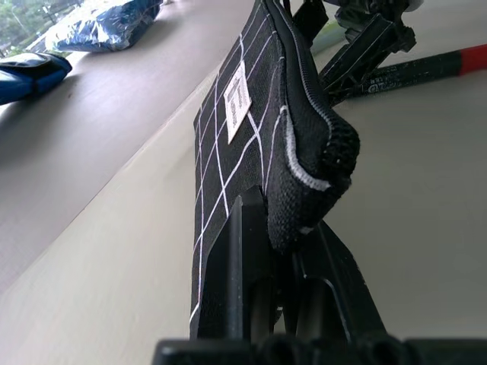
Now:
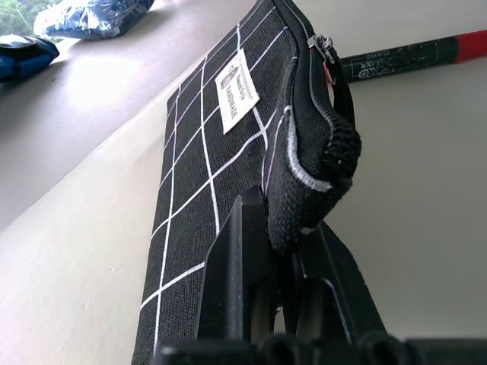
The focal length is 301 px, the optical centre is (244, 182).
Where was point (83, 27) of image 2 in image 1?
[93, 41]
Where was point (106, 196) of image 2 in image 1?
[140, 213]
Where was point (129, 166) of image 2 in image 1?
[158, 183]
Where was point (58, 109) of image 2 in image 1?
[80, 126]
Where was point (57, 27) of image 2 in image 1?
[68, 42]
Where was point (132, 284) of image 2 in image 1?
[177, 295]
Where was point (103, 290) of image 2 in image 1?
[151, 302]
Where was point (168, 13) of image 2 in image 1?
[174, 22]
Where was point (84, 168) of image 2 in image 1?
[115, 186]
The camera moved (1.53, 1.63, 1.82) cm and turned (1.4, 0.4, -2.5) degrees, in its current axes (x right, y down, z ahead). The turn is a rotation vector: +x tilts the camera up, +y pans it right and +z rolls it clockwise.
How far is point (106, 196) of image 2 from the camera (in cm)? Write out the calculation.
Match in image 1: (140, 213)
Lens distortion: small
With the camera's turn undone = (140, 213) rotated by (-1.4, -0.4, 2.5) degrees = (136, 216)
Shift in x = 136 - 106 = 30 px
Pixels from centre = 136 - 244 = -108 px
Depth = (focal length · move right - pixels from centre · move ahead) / shift = (301 · 1.53 - (-108) · 1.82) / 30 = (460.53 - (-196.56)) / 30 = 657.09 / 30 = 21.9 cm
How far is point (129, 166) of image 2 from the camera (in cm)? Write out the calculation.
Match in image 1: (158, 183)
Lens distortion: small
With the camera's turn undone = (158, 183) rotated by (-1.4, -0.4, 2.5) degrees = (156, 187)
Shift in x = 156 - 129 = 27 px
Pixels from centre = 156 - 244 = -88 px
Depth = (focal length · move right - pixels from centre · move ahead) / shift = (301 · 1.53 - (-88) · 1.82) / 27 = (460.53 - (-160.16)) / 27 = 620.69 / 27 = 23.0 cm
